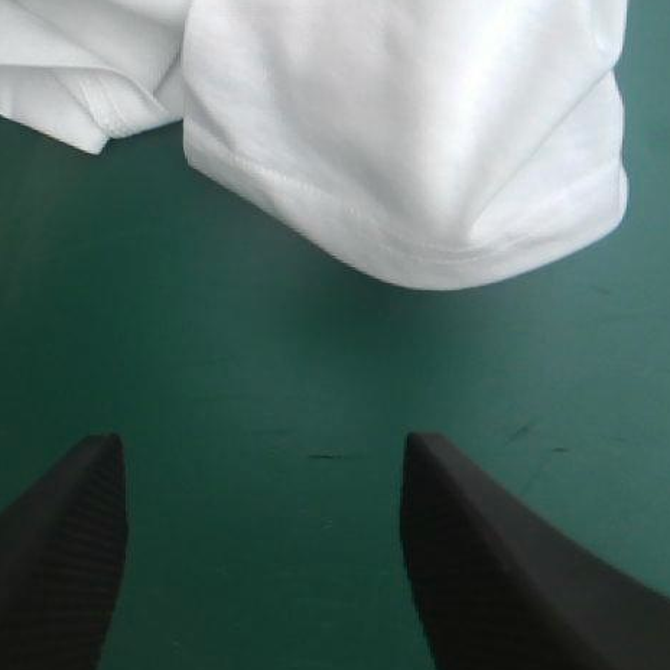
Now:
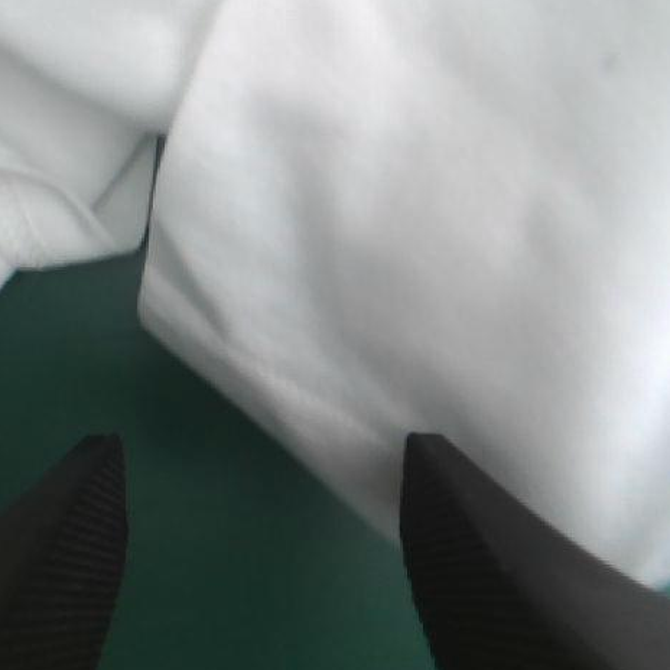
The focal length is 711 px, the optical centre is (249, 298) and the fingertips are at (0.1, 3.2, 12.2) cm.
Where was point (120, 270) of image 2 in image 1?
[169, 136]
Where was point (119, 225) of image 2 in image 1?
[171, 104]
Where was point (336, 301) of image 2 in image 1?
[294, 113]
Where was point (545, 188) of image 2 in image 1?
[390, 15]
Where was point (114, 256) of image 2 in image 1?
[170, 123]
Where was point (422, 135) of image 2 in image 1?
out of view
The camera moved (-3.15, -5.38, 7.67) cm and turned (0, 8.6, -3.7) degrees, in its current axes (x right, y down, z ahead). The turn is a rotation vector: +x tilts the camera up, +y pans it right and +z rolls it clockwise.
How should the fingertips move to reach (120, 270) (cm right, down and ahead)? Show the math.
In image 1: (169, 136)
Lens distortion: small
Without the rotation = (169, 136) rotated by (0, -8.6, 3.7) degrees = (69, 123)
Shift in y = 123 − 270 = -147 px
Pixels from centre = 123 − 298 = -175 px
Depth = (focal length × move down − pixels from centre × move ahead) / shift = (711 × (-5.38) − (-175) × 7.67) / (-147) = (-3825.18 − (-1342.25)) / (-147) = -2482.93 / (-147) = 16.9 cm
Right of the camera = (x − centre x) × depth / focal length = (120 − 249) × 16.9 / 711 = -3.1 cm
Down from the camera = (y − centre y) × depth / focal length = (270 − 298) × 16.9 / 711 = -0.7 cm
Offset = (right, down, depth) − fingertips = (-3.1, -0.7, 16.9) − (0.1, 3.2, 12.2) = (-3.2, -3.9, 4.7) cm
Is that point where the fingertips would close? no
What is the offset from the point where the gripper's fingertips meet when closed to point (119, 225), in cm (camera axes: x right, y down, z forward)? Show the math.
In image 1: (171, 104)
Lens distortion: small
Without the rotation = (171, 104) rotated by (0, -8.6, 3.7) degrees = (74, 90)
Shift in y = 90 − 225 = -135 px
Pixels from centre = 90 − 298 = -208 px
Depth = (focal length × move down − pixels from centre × move ahead) / shift = (711 × (-5.38) − (-208) × 7.67) / (-135) = (-3825.18 − (-1595.36)) / (-135) = -2229.82 / (-135) = 16.5 cm
Right of the camera = (x − centre x) × depth / focal length = (119 − 249) × 16.5 / 711 = -3.0 cm
Down from the camera = (y − centre y) × depth / focal length = (225 − 298) × 16.5 / 711 = -1.7 cm
Offset = (right, down, depth) − fingertips = (-3.0, -1.7, 16.5) − (0.1, 3.2, 12.2) = (-3.1, -4.9, 4.3) cm
Is that point where the fingertips would close? no
